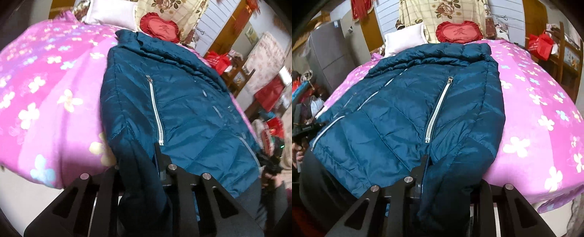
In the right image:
proximity winner the white pillow at x=405, y=42 vs the surface at x=366, y=54: the white pillow at x=405, y=42
Distance (the white pillow at x=405, y=42, the surface at x=350, y=105): 89 cm
the surface at x=350, y=105 camera range: 26 cm
nearest to cam (the surface at x=510, y=151|the surface at x=532, y=116): the surface at x=510, y=151
the surface at x=517, y=166/the surface at x=384, y=59 farther from lens: the surface at x=384, y=59
the surface at x=369, y=185 depth (from camera): 10 cm
